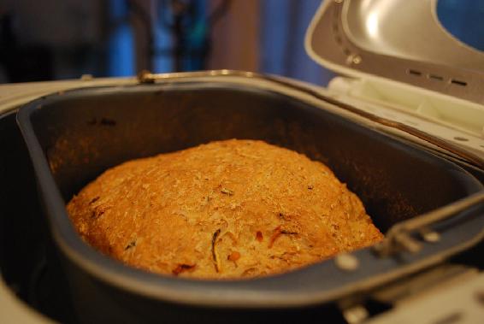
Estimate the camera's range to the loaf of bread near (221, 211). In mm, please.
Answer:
284 mm
